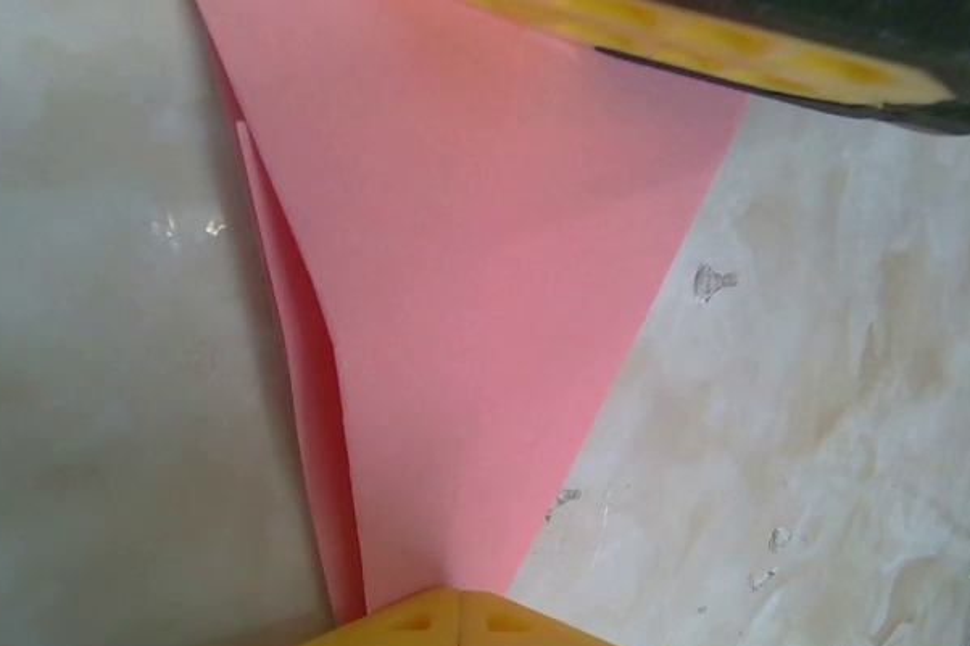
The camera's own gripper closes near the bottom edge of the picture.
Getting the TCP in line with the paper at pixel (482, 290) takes 0.3 centimeters to the right and 4.6 centimeters up.
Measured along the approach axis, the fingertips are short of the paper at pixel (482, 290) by 1.7 centimeters.
